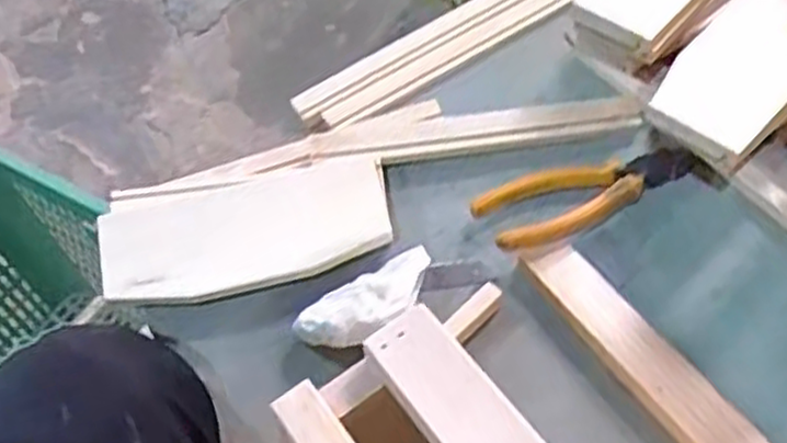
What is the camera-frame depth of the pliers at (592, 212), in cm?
51.1
